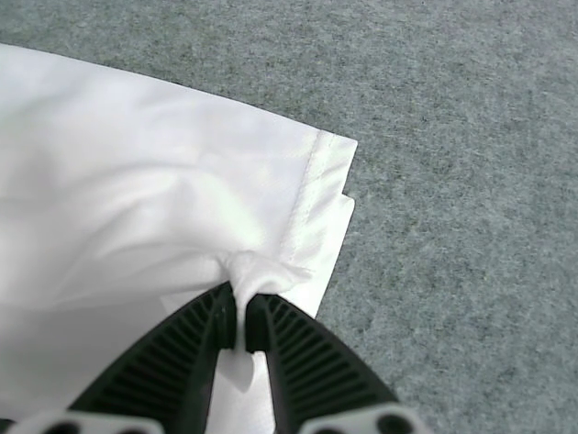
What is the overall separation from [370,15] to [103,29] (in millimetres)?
166

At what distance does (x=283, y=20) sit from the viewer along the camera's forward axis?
0.857ft

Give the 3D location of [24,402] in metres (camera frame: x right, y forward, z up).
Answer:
(-0.091, 0.142, -0.064)

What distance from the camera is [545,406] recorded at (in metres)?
0.175

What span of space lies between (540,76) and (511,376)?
19.3 centimetres

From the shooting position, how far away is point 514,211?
21.8cm

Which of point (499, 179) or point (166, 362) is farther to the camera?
point (499, 179)

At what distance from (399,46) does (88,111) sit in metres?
0.188

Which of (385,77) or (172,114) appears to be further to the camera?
(385,77)

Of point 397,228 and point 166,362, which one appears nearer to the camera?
point 166,362

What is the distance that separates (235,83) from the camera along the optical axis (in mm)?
232

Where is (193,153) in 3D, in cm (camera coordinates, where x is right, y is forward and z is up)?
(-4.5, 19.4, 3.0)

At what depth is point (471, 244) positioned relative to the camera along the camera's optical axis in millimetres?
205

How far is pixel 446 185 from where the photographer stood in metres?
0.220

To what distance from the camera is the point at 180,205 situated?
18.2 cm

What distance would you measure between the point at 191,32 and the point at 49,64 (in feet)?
0.263

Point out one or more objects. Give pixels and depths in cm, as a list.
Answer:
- white shirt [132, 181]: 18.3 cm

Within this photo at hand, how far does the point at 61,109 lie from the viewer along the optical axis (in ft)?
0.633
